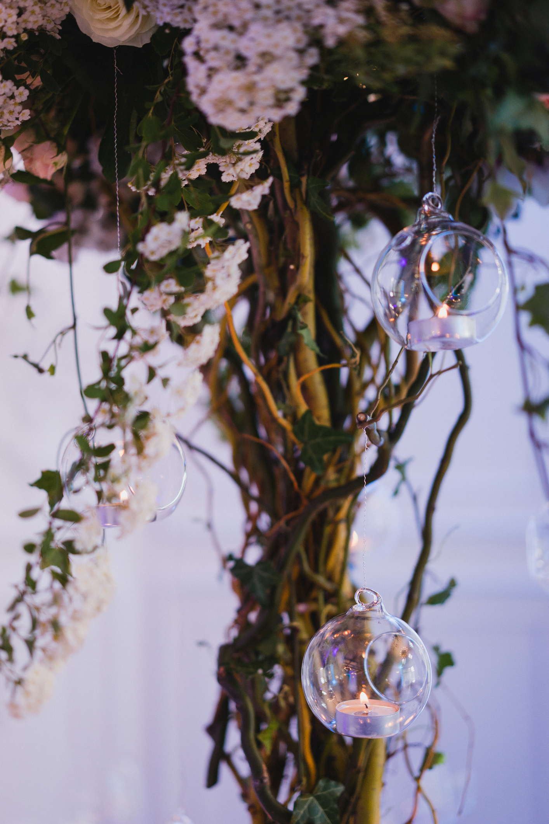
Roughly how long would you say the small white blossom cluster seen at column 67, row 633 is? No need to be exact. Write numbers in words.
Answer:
Twelve centimetres
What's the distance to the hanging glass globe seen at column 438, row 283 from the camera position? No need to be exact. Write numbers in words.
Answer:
Fifty-two centimetres
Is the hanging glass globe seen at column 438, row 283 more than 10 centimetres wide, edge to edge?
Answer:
No
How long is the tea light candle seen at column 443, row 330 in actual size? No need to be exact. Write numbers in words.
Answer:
Four centimetres
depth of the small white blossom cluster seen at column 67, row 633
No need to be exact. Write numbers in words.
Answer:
Fifty-eight centimetres
